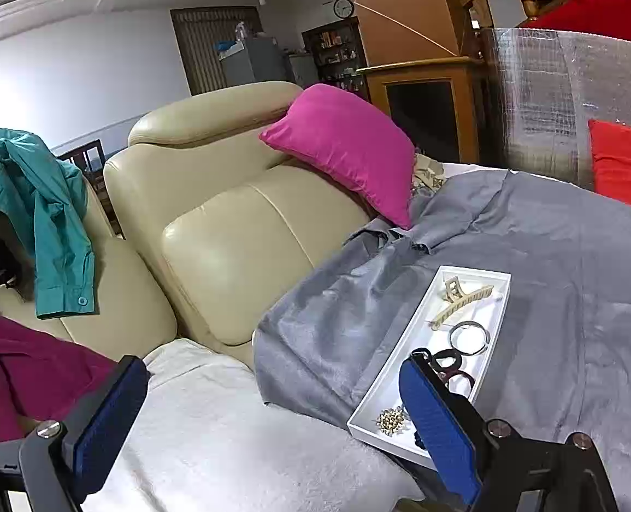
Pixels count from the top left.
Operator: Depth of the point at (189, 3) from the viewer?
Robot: Depth: 3509 mm.
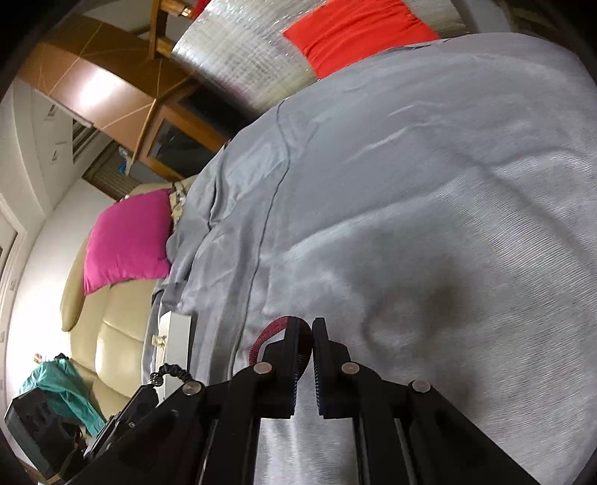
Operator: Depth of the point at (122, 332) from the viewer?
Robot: Depth: 568 mm.
